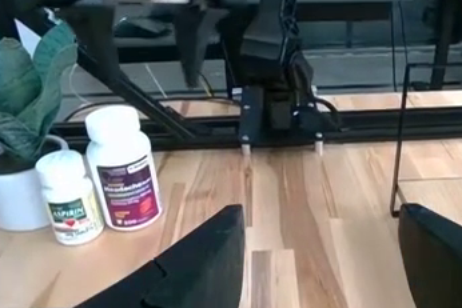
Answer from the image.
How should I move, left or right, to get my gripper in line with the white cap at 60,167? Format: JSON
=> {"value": "left"}
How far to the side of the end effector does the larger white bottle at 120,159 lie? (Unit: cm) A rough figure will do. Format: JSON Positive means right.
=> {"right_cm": -18}
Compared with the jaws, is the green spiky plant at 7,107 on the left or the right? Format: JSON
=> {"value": "left"}
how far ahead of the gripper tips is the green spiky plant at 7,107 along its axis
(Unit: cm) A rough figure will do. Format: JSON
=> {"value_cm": 33}
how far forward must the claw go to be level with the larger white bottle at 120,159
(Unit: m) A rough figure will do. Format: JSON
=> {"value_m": 0.31}
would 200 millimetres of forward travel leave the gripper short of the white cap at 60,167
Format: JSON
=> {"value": true}
